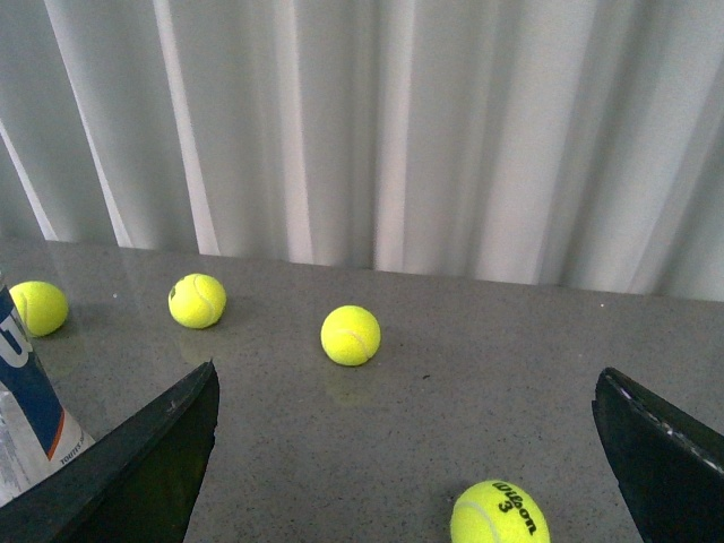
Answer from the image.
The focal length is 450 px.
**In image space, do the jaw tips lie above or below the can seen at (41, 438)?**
Above.

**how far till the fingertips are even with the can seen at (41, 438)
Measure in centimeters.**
Approximately 11 cm.

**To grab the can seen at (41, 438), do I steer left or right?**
Left.

